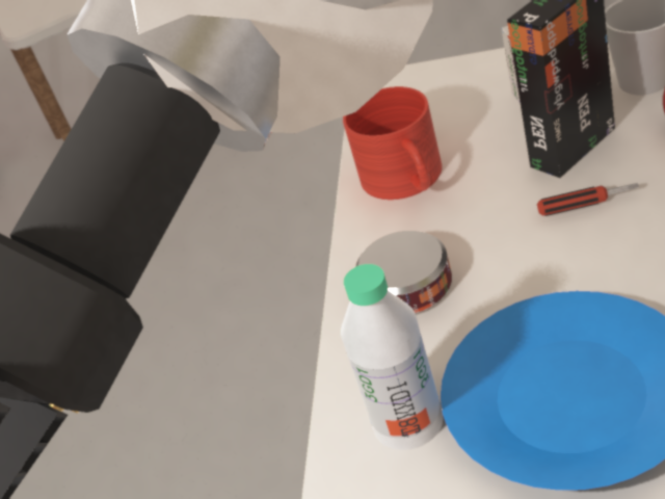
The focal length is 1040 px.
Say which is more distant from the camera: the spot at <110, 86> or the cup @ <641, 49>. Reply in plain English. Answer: The cup @ <641, 49>, by depth.
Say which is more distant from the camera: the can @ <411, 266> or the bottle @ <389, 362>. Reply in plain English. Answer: The can, by depth.
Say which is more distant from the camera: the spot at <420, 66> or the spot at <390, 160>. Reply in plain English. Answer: The spot at <420, 66>, by depth.
